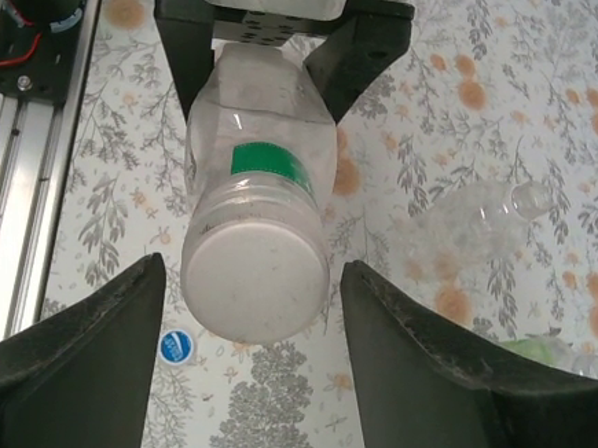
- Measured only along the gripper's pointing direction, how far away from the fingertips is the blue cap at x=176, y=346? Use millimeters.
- 109 millimeters
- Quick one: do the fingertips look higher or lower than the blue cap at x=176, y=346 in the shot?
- higher
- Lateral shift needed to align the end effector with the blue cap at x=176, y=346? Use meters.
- 0.063 meters to the left
